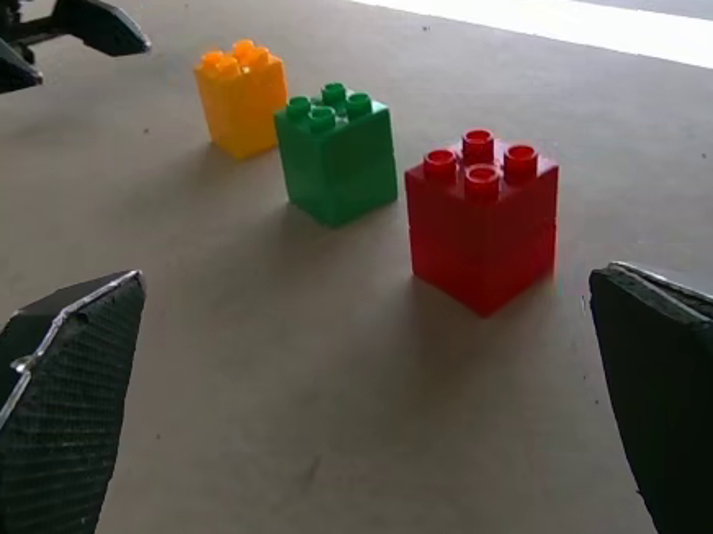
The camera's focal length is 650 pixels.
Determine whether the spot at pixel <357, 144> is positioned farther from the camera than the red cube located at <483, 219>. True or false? true
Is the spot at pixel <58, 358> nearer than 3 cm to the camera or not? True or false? false
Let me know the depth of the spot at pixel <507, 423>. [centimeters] Looks like 16.3 cm.
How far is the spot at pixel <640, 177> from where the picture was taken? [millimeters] The camera is 240 mm from the spot at pixel <640, 177>.
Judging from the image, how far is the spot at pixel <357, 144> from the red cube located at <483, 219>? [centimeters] Close to 7.0 cm.
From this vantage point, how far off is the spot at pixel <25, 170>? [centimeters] That's 30.6 cm.
